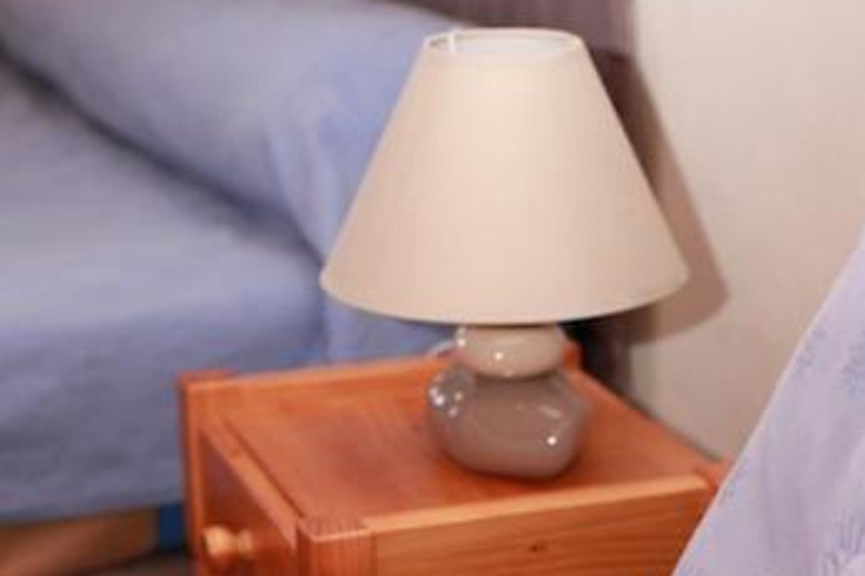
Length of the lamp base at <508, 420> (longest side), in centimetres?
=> 10 cm.
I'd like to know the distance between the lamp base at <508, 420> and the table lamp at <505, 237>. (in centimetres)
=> 16 cm.
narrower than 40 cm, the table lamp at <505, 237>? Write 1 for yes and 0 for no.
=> 1
